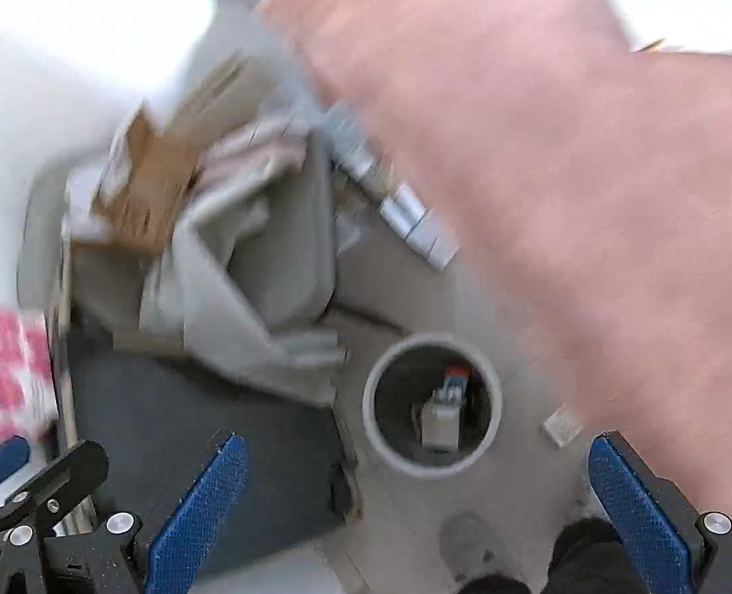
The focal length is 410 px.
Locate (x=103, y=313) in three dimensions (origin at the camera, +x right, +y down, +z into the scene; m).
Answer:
(-0.476, 0.023, 0.631)

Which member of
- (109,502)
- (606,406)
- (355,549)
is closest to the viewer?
(606,406)

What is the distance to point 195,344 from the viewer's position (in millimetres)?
679

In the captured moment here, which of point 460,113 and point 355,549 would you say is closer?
point 460,113

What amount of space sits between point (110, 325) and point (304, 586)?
691 millimetres

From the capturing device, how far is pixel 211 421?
2.278ft

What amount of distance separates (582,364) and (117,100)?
34.33 inches

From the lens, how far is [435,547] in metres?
0.848

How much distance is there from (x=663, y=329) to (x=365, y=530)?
97.4 cm

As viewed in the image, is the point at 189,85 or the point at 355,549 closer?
the point at 189,85

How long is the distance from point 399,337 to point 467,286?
210 millimetres

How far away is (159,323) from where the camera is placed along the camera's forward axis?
688mm

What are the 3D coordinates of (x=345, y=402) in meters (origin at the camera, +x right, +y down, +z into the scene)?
(-0.057, 0.272, 1.042)

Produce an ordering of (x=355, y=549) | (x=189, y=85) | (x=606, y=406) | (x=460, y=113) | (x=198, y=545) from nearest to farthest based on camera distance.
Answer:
(x=198, y=545) < (x=606, y=406) < (x=460, y=113) < (x=189, y=85) < (x=355, y=549)

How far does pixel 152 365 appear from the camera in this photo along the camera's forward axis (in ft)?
2.080

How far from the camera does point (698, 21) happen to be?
18.1cm

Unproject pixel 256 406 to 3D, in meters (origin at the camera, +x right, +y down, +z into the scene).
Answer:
(-0.232, 0.224, 0.815)

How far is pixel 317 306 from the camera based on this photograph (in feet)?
2.136

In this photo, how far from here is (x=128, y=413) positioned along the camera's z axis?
21.57 inches

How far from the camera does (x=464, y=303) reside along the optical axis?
964mm

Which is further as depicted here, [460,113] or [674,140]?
[460,113]

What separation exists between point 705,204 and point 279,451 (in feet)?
2.736

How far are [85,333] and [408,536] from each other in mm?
837
